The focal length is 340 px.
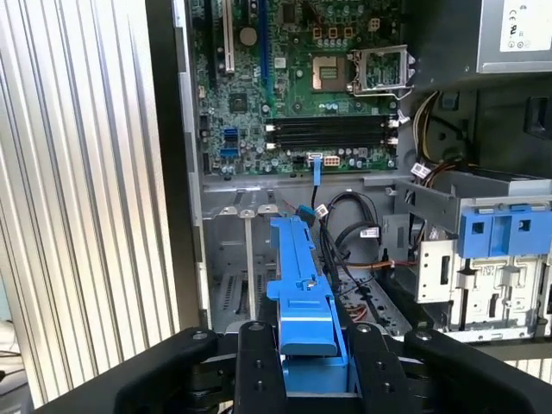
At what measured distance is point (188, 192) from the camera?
27.4cm

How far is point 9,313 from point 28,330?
0.189 ft

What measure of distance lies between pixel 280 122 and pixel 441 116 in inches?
8.21

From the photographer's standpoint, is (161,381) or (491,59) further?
(491,59)

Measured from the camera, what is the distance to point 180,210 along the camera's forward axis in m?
0.276

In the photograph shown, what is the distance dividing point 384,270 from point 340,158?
0.151 metres

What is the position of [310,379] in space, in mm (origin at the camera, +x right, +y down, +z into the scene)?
(11, 55, 111)

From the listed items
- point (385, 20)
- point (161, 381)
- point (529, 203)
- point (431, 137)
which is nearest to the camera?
point (161, 381)

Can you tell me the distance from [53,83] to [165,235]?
0.750ft

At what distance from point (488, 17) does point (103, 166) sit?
43.6cm

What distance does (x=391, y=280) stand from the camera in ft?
1.380

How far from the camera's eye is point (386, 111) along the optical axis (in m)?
0.420

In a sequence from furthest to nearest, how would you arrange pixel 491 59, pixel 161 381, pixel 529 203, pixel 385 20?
pixel 385 20 → pixel 529 203 → pixel 491 59 → pixel 161 381

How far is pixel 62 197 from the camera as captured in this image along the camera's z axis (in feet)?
1.449

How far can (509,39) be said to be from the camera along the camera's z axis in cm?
27.4

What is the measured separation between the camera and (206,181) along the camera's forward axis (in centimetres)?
44.0

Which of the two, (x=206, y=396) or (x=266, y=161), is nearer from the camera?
(x=206, y=396)

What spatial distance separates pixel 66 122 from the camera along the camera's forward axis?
1.379ft

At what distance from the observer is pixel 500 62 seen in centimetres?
27.9

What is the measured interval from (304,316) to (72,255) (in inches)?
17.32

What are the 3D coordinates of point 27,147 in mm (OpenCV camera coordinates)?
(-315, -79, 425)

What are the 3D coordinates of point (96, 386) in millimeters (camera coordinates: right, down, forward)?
(-44, 43, 83)

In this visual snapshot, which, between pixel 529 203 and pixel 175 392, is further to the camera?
pixel 529 203
